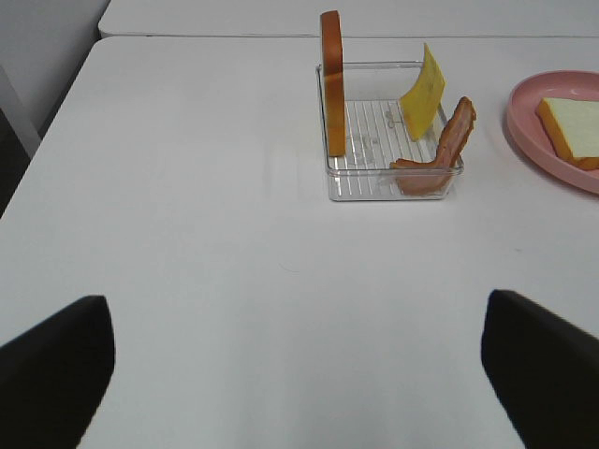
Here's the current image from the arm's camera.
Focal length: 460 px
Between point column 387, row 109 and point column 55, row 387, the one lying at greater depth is point column 387, row 109.
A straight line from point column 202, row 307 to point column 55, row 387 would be 0.31 metres long.
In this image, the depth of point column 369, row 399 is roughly 0.35 metres.
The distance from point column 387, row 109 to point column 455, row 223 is 0.19 metres.
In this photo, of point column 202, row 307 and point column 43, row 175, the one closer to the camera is point column 202, row 307.
